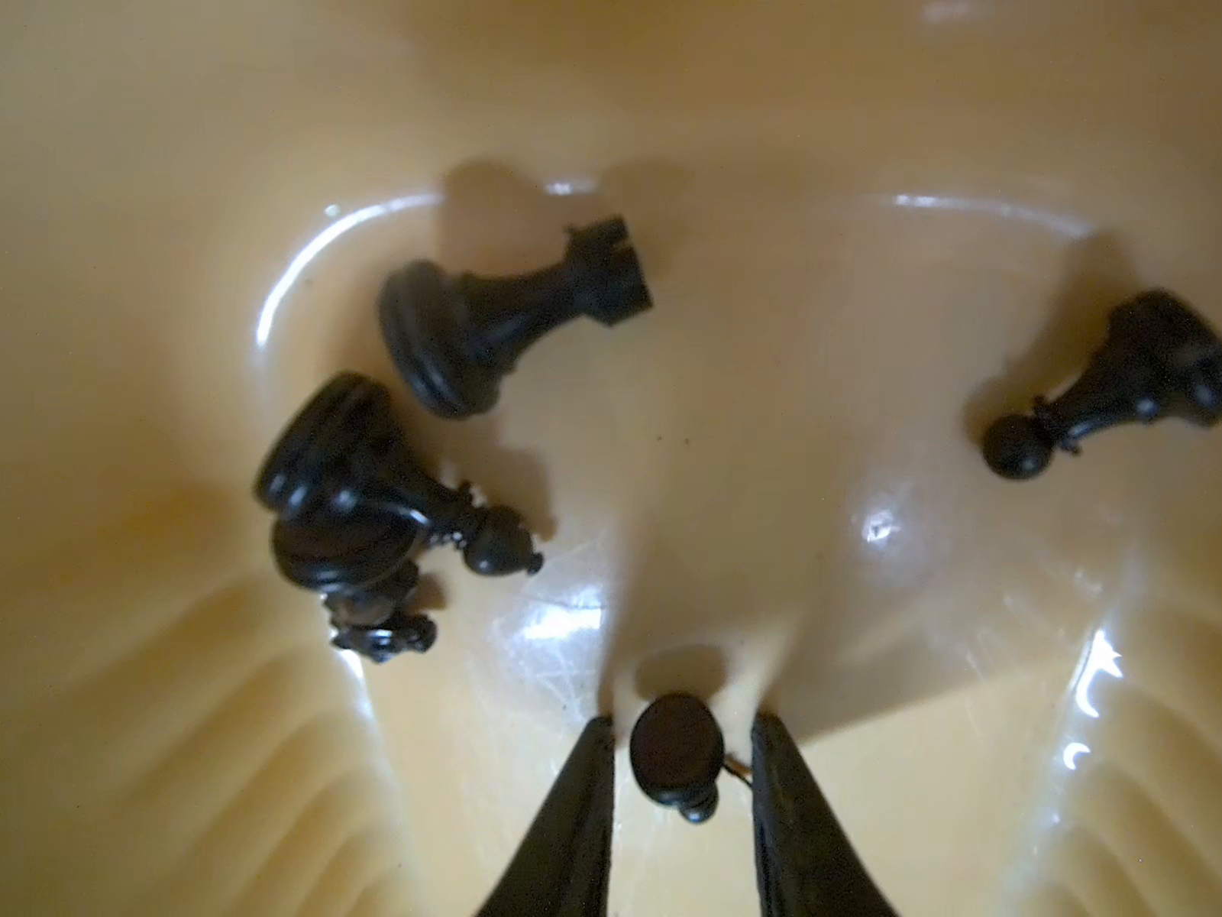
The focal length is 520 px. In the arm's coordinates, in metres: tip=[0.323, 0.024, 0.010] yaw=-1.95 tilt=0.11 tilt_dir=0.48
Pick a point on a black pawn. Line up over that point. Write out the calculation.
Black pawn: pixel (677, 746)
Going straight down, the gripper lands at: (675, 746)
Error right in the image ≈ 0.001 m
Error up in the image ≈ 0.006 m
Image right, in the arm's axes = (cos(yaw), sin(yaw)) = (cos(-1.95), sin(-1.95)) = (-0.370, -0.929)
Image up, in the arm's axes = (-sin(yaw), cos(yaw)) = (0.929, -0.370)
Move = error right * image right + error up * image up = 0.001 * (-0.370, -0.929) + 0.006 * (0.929, -0.370) = (0.005, -0.003) m
Goal = tip + move = (0.323, 0.024) + (0.005, -0.003) = (0.328, 0.021) m
Length of the move = sqrt(0.005^2 + (-0.003)^2) = 0.006 m
Lined up already (within 0.02 m)? 0.006 < 0.02, so yes
